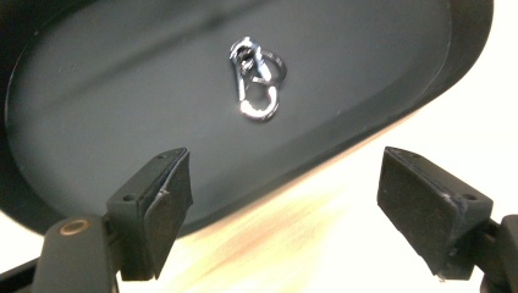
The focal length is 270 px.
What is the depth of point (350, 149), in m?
0.166
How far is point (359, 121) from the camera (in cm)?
16.9
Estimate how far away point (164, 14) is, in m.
0.163
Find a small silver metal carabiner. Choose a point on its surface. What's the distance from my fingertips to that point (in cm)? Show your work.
Where the fingertips would meet: pixel (281, 164), depth ≈ 11.4 cm
Small silver metal carabiner: pixel (248, 55), depth ≈ 16.5 cm
Ahead = object depth − fingertip depth = 16.5 − 11.4 = 5.1 cm
Right of the fingertips ≈ -1.6 cm
Down from the fingertips ≈ -6.4 cm
Total distance = √(ahead² + right² + down²) = √(5.1² + (-1.6)² + (-6.4)²) = 8.3 cm
